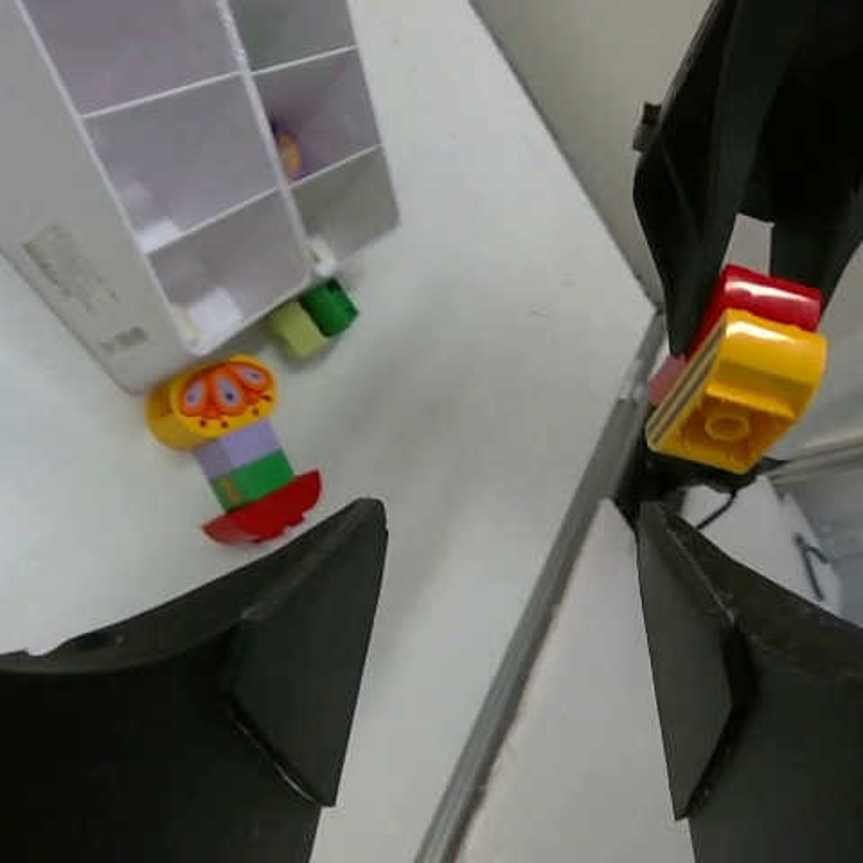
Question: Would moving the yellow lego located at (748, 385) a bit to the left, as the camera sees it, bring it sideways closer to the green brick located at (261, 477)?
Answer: yes

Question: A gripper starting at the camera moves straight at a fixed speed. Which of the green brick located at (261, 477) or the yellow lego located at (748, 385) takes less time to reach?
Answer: the yellow lego

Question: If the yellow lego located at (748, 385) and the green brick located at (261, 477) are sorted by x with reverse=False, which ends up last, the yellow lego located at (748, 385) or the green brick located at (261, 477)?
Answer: the yellow lego

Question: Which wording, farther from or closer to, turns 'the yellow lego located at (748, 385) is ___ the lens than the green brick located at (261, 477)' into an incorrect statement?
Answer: farther from

